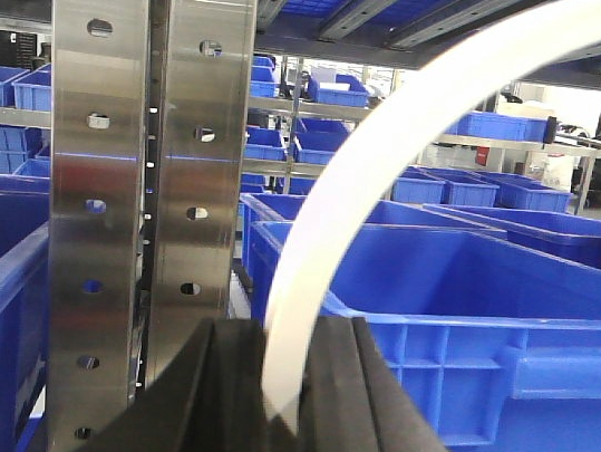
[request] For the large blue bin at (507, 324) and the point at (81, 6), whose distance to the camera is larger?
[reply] The large blue bin at (507, 324)
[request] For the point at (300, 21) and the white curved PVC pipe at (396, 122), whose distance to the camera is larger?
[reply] The point at (300, 21)
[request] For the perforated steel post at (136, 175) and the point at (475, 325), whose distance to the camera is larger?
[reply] The point at (475, 325)
